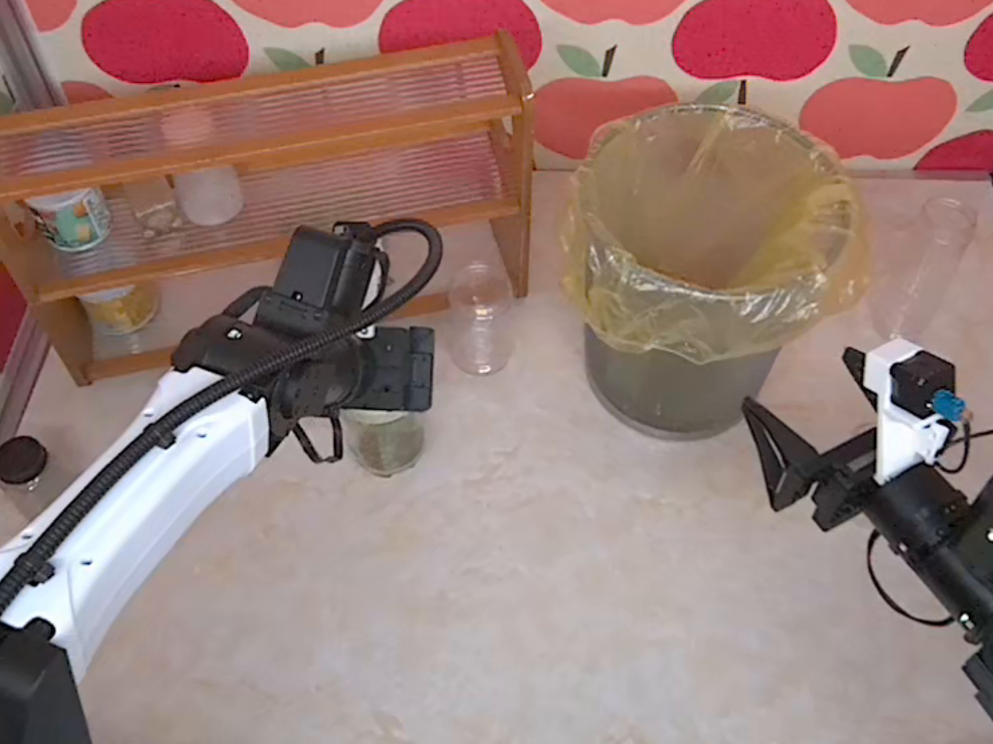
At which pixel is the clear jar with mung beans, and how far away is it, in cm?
(480, 292), 99.3 cm
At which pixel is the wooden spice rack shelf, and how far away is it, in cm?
(87, 208), 93.0 cm
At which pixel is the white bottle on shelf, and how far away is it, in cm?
(209, 195), 97.1 cm
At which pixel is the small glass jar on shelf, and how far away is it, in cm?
(164, 228), 96.4 cm
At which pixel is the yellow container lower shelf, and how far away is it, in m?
(126, 307), 1.034 m
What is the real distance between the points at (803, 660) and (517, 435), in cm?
33.4
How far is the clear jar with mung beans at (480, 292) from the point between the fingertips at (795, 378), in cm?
35.6
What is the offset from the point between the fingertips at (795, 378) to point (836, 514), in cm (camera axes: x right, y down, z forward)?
0.8, 8.5, -6.5
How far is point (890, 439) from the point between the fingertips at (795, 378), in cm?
11.1
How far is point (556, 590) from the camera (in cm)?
90.1
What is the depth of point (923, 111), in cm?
119.9
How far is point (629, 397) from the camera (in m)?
0.988
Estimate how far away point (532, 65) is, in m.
1.149
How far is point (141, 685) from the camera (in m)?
0.838
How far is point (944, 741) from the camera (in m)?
0.819
